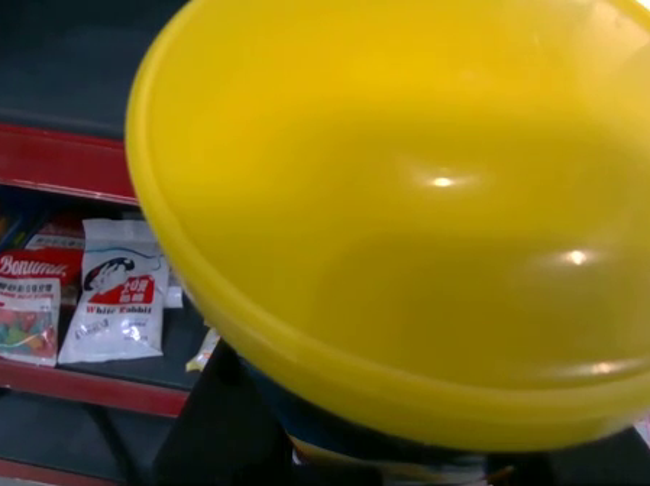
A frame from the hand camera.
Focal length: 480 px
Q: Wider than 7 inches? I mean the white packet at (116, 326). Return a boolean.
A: False
